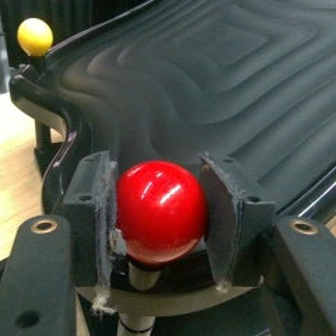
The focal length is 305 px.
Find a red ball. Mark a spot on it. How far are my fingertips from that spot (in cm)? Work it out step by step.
Where the fingertips would meet: pixel (154, 173), depth ≈ 11.2 cm
Red ball: pixel (160, 212), depth ≈ 8.9 cm
Forward = object depth − fingertip depth = 8.9 − 11.2 = -2.3 cm
Right of the fingertips ≈ 0.0 cm
Down from the fingertips ≈ 1.1 cm
Distance = √(forward² + right² + down²) = √((-2.3)² + 0.0² + 1.1²) = 2.5 cm
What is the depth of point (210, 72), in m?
0.230
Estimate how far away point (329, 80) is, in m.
0.196
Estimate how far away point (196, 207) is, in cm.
9.3
